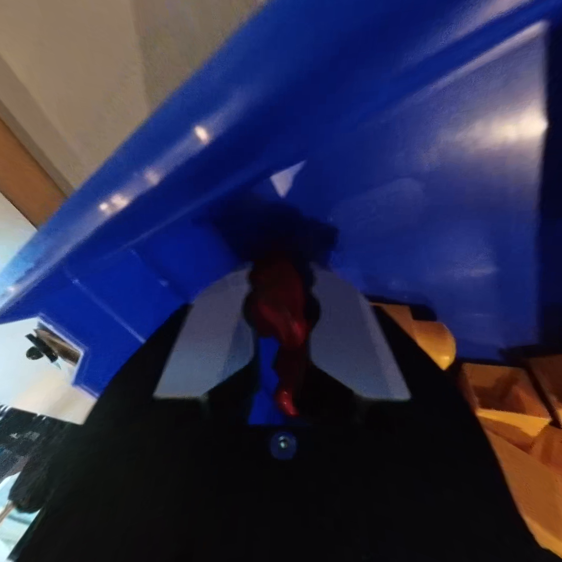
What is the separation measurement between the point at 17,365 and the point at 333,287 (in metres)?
0.613

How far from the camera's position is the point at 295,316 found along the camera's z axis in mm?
106

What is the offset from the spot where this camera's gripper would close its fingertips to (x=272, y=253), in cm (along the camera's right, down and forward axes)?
(-0.5, -0.7, -0.2)

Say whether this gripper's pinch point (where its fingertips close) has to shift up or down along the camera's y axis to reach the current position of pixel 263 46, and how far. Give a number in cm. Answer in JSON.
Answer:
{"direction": "up", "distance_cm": 2.0}

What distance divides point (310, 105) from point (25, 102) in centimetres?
19.6

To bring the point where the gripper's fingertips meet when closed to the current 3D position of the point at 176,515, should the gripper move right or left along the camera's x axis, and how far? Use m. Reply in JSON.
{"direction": "left", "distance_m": 0.018}

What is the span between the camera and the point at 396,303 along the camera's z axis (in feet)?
0.482

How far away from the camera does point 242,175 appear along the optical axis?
0.073 meters

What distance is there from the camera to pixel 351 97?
0.044 metres

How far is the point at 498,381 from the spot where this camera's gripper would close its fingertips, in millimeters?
155

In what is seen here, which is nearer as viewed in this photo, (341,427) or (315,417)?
(341,427)

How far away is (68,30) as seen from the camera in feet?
0.358

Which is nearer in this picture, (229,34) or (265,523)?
(265,523)

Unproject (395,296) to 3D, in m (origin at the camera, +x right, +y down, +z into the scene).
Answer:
(0.070, 0.010, 0.144)

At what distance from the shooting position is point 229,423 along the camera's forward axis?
0.179ft

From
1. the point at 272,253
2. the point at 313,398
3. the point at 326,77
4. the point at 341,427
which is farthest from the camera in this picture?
the point at 272,253

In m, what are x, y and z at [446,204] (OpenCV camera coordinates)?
(0.075, -0.035, 0.107)

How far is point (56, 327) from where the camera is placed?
3.07 inches

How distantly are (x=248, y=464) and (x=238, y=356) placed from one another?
3.0 cm

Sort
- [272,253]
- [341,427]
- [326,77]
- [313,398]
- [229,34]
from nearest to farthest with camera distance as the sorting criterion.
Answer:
[326,77]
[341,427]
[313,398]
[229,34]
[272,253]

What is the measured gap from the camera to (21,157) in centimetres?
15.5

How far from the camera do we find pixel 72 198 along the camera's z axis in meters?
0.039

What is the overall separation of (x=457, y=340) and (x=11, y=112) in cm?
31.0

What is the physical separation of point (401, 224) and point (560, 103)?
0.198 ft

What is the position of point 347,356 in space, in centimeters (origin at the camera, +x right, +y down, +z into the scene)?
(2.1, 2.4, 7.4)

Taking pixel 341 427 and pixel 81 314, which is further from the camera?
pixel 81 314

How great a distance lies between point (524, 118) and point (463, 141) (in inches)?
0.70
